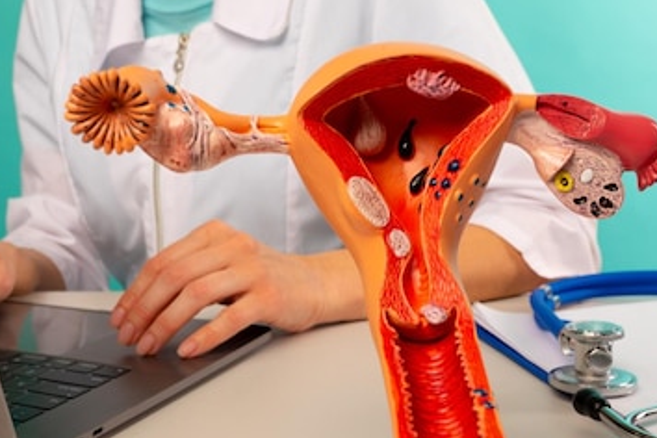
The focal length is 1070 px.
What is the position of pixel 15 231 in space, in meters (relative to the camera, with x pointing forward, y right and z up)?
(1.16, -0.33, -0.01)

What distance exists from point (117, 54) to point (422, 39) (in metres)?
0.32

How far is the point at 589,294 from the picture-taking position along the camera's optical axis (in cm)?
81

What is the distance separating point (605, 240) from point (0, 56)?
1.41 metres

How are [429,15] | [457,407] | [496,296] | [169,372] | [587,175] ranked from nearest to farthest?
[457,407]
[587,175]
[169,372]
[496,296]
[429,15]

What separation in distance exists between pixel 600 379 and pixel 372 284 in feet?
0.79

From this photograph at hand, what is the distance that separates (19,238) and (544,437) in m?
0.72

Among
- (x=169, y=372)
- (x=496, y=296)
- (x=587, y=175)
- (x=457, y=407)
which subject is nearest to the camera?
(x=457, y=407)

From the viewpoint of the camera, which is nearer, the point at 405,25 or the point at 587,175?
the point at 587,175

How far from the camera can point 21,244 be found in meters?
1.11

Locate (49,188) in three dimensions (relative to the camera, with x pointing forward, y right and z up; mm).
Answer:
(1226, -312, 34)

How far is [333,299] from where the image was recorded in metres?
0.77

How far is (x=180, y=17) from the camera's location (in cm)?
118

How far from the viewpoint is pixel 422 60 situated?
0.41m

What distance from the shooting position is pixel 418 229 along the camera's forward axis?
1.35 ft

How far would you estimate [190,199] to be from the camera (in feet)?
3.70

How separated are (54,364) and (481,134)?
367mm

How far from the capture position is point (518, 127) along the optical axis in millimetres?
436

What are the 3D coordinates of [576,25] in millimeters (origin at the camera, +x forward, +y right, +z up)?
(2385, 555, 435)

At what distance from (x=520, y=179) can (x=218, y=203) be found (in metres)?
0.35

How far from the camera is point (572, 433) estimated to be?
0.56 meters

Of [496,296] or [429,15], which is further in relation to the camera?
[429,15]

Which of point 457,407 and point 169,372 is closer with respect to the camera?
point 457,407
